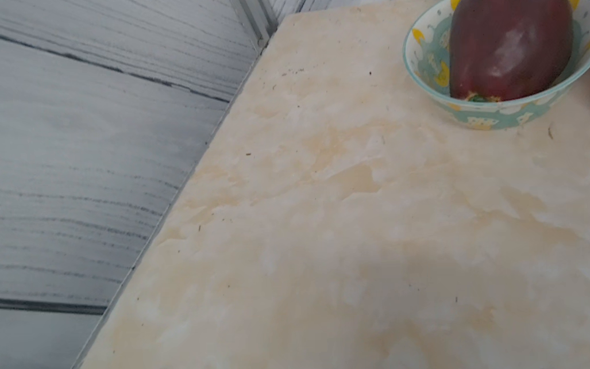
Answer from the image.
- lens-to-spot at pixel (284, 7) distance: 48.3 cm.
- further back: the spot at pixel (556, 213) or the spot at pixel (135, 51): The spot at pixel (135, 51).
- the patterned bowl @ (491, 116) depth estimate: 21.3 cm.
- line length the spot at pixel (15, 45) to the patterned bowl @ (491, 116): 34.2 cm.
